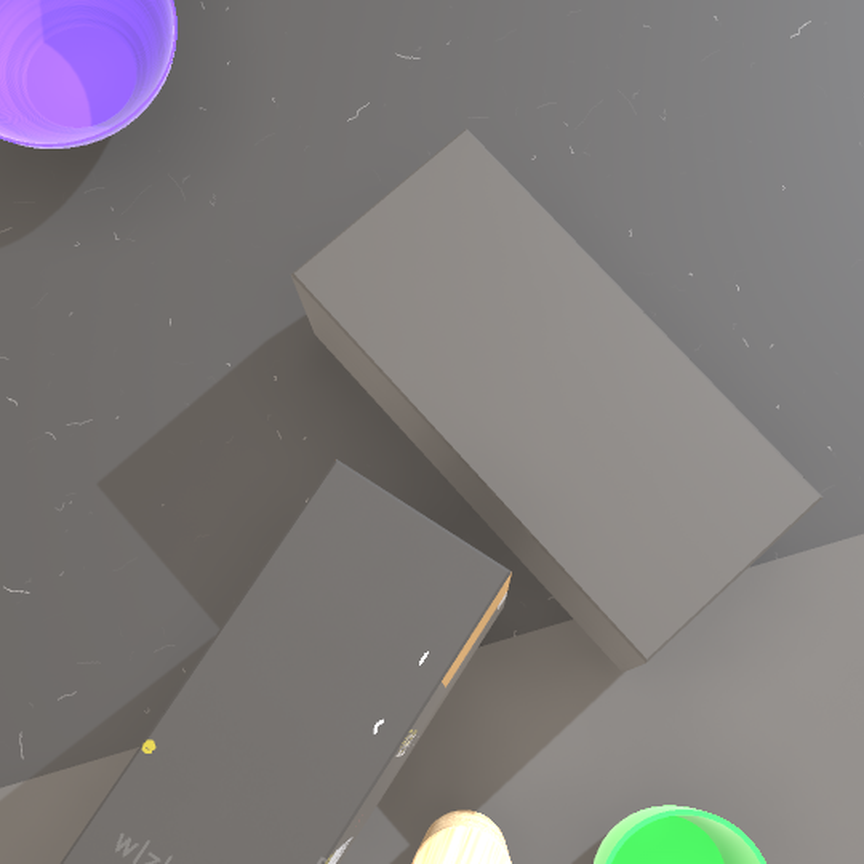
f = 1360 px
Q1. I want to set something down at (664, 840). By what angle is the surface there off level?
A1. approx. 0°

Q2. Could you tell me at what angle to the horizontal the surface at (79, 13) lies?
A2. approx. 49°

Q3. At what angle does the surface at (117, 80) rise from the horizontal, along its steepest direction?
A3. approx. 0°

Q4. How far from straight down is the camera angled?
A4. approx. 13°

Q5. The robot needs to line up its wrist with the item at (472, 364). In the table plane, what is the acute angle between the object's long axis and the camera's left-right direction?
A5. approx. 48°

